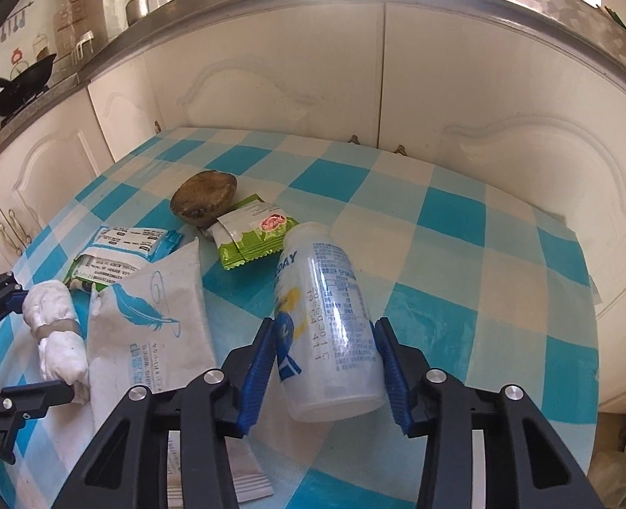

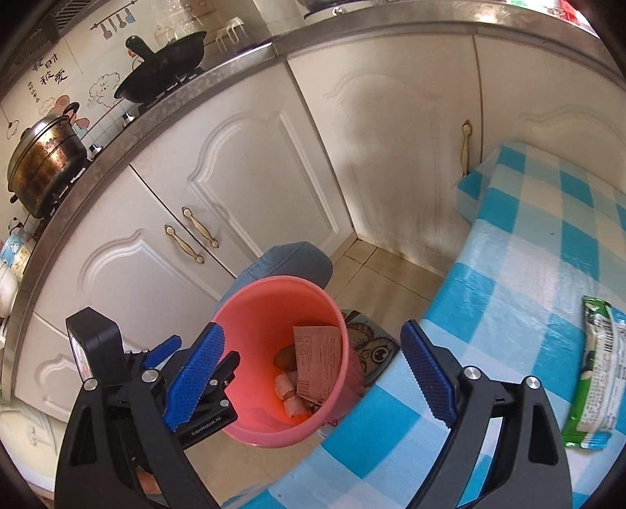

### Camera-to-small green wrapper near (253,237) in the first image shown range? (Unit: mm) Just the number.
157

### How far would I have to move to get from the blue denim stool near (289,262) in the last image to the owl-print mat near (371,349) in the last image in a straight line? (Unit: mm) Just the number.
243

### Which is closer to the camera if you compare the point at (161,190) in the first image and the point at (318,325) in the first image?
point at (318,325) in the first image

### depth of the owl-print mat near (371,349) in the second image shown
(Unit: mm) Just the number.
462

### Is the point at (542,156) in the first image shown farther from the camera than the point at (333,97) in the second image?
nope

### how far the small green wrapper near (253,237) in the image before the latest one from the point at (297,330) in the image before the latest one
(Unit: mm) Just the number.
76

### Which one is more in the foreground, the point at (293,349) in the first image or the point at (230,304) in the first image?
point at (293,349) in the first image

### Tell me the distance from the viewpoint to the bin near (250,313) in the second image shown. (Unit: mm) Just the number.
364

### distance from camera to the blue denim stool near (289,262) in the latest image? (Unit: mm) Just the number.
414

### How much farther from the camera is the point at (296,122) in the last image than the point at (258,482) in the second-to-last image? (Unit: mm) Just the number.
449

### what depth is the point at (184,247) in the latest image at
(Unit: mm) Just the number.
470

